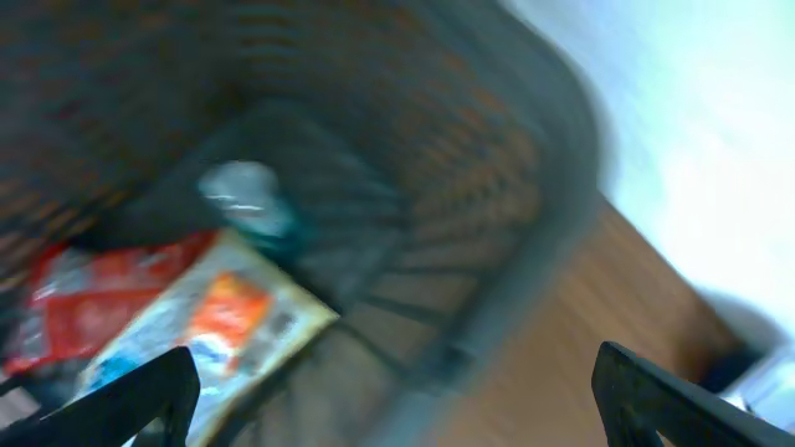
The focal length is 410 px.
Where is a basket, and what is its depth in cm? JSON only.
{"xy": [410, 109], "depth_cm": 31.8}
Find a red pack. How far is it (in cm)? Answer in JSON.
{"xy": [92, 289], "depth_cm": 33.4}
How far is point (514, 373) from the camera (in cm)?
47.4
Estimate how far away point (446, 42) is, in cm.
25.0
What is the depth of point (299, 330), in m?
0.374
